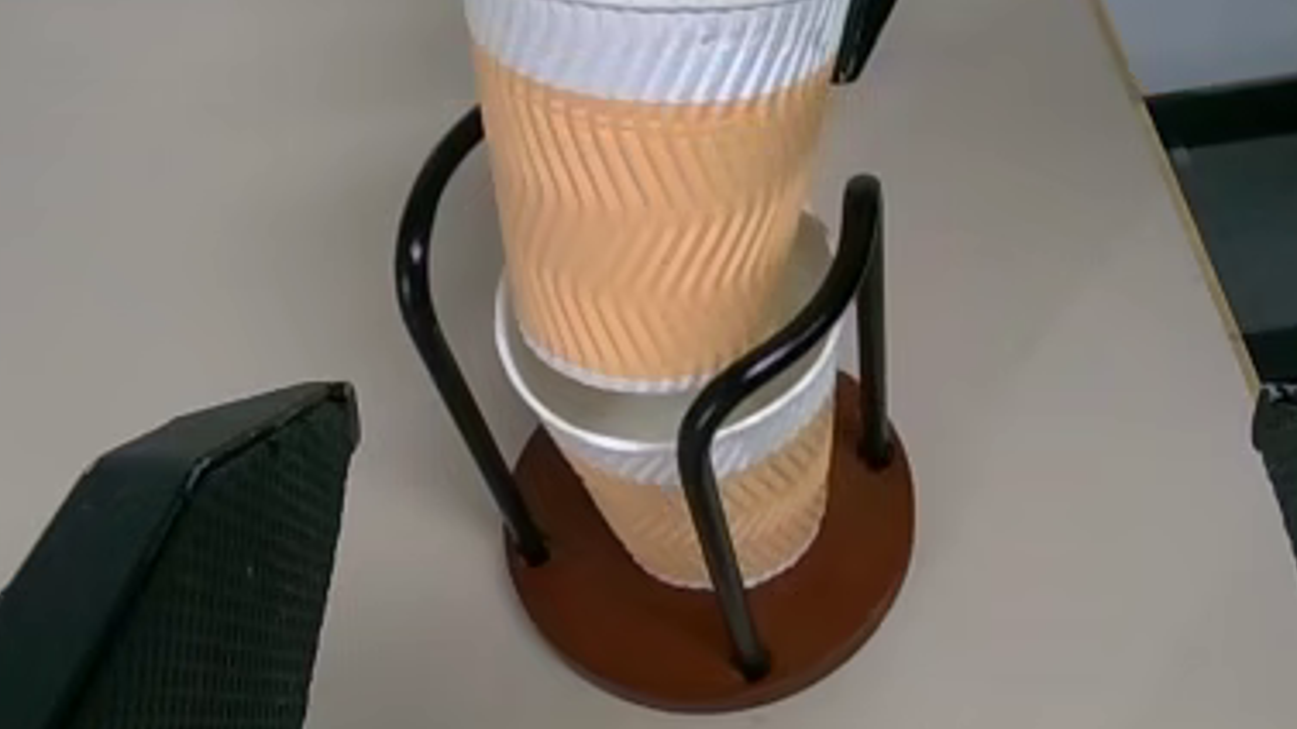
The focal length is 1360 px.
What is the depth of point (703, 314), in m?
0.25
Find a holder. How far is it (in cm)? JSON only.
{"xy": [641, 637], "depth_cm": 32.5}
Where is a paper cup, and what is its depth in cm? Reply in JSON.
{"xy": [648, 77], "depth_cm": 20.7}
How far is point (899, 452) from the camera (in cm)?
34.3
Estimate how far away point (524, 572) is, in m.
0.34
